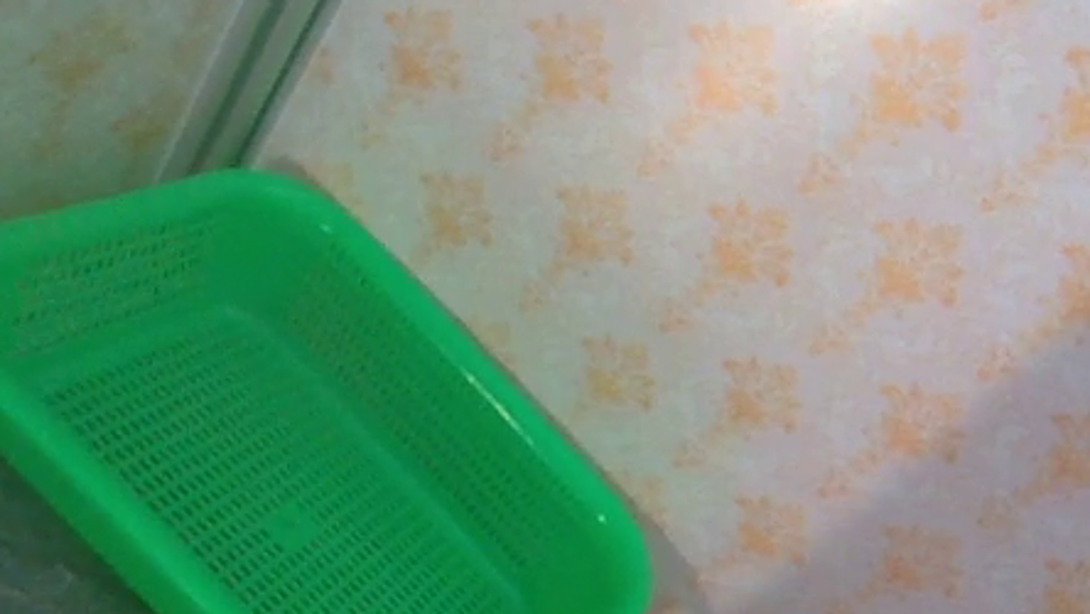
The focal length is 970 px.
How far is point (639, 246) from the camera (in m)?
0.573
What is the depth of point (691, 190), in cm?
54.7
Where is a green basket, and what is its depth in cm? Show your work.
Position in the image: (202, 359)
Edge pixels: (150, 603), (448, 313)
Size in the image = sqrt((448 - 150)**2 + (603 - 313)**2) = 416 px
True size ~ 24.9 cm
Distance from the camera = focal length * true size / size in the image = 970 * 24.9 / 416 = 58.1 cm
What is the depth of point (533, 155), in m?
0.573
